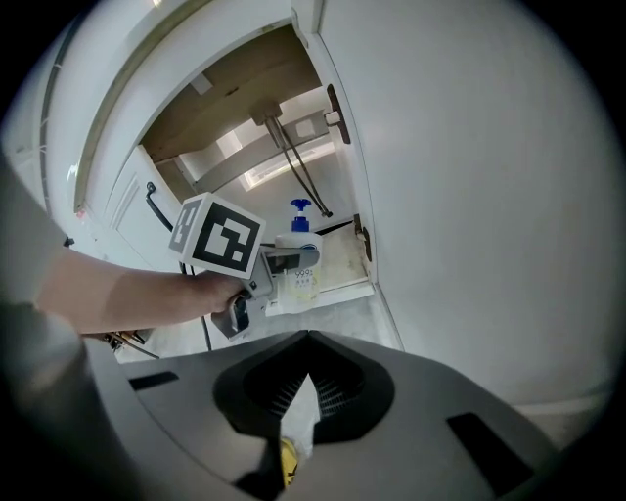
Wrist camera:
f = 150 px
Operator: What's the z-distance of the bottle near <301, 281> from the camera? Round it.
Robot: ~0.24 m.
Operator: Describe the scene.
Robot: A wide-angle view looks into an open white cabinet with hoses or cables hanging down inside. A pump bottle with a blue top stands near the front, and a person's arm reaches in from the left with a hand-held device bearing a black-and-white marker cube. Part of a dark grey gripper fills the bottom of the view.
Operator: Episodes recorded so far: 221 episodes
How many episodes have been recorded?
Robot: 221 episodes
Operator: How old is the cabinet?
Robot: The photo can't show how old the cabinet is.
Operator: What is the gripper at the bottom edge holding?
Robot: I can't tell for sure, but there is a pale pointed piece with some yellow at the opening of the grey gripper.
